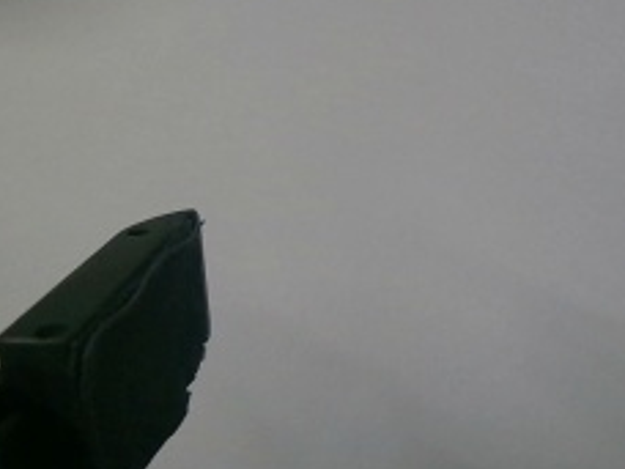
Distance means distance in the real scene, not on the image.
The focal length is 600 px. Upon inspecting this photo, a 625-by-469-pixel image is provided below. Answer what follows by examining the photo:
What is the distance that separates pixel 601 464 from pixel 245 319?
0.094m

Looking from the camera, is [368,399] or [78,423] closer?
[78,423]

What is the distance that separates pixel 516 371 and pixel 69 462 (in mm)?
106

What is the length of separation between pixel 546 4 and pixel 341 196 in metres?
0.158

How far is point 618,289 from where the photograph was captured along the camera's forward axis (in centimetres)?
15.4

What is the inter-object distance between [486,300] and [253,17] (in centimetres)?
19.4

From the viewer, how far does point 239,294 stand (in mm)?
172

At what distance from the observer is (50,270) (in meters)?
0.189

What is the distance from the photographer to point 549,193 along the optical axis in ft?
0.598

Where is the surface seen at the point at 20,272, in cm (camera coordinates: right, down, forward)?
(-8.5, 1.1, 19.0)

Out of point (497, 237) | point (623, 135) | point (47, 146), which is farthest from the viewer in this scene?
point (47, 146)

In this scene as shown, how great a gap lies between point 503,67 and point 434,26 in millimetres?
46

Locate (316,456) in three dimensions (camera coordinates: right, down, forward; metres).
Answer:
(0.001, 0.049, 0.137)

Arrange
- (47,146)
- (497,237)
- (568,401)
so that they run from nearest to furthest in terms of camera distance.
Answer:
1. (568,401)
2. (497,237)
3. (47,146)

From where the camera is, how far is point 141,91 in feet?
0.827

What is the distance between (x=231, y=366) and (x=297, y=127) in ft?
0.325

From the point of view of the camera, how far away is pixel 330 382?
0.149 m

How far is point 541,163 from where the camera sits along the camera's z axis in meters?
0.192

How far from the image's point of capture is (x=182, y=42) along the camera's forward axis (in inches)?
10.94

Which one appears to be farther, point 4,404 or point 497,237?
point 497,237

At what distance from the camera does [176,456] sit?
0.142 metres

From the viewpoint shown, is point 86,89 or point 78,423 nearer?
point 78,423

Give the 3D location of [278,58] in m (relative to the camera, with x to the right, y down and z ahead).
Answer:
(-0.014, -0.076, 0.258)
